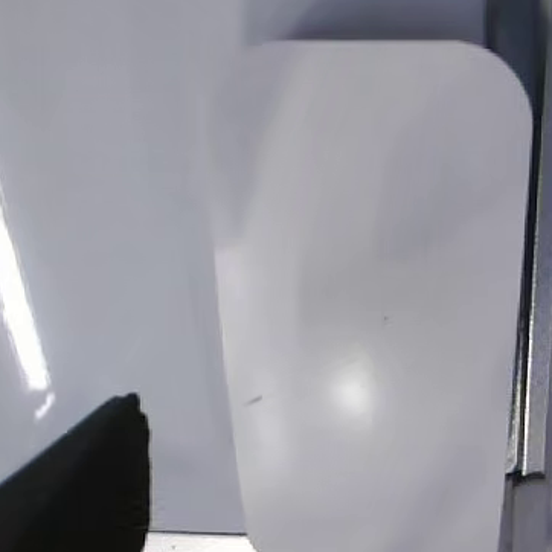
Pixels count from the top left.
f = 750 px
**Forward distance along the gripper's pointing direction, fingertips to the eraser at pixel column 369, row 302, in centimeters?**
4 centimeters

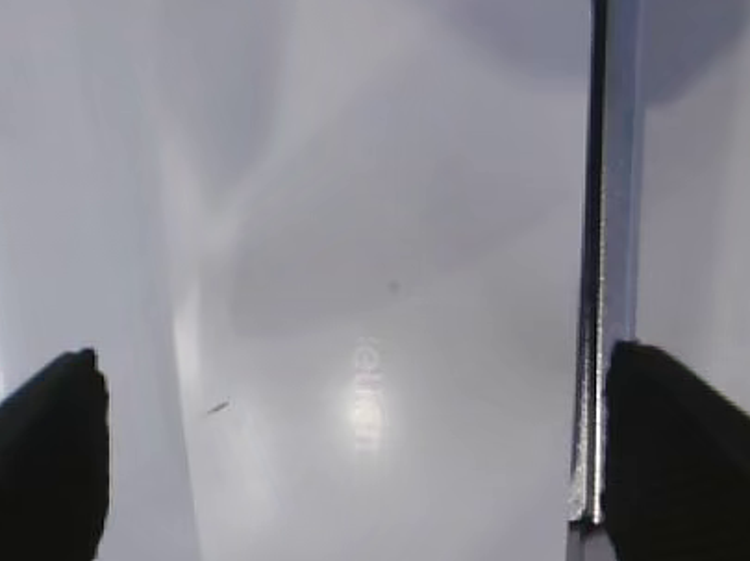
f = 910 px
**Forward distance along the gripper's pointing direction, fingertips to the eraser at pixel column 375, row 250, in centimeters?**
2 centimeters

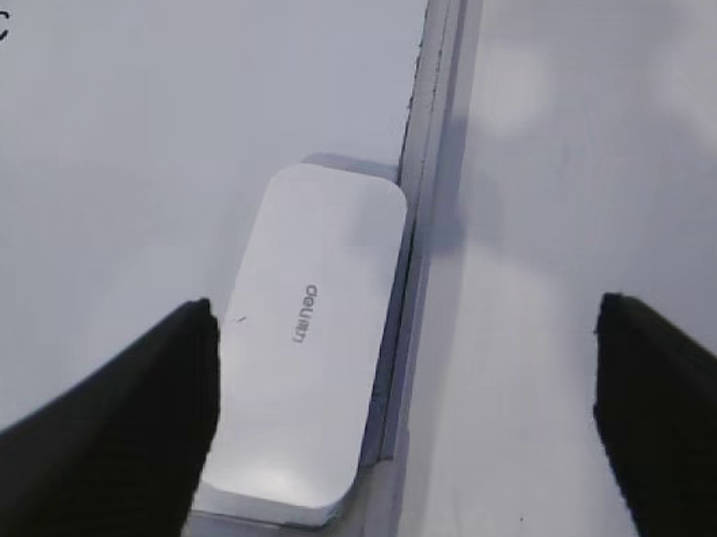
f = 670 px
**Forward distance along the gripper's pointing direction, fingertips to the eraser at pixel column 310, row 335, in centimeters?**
11 centimeters

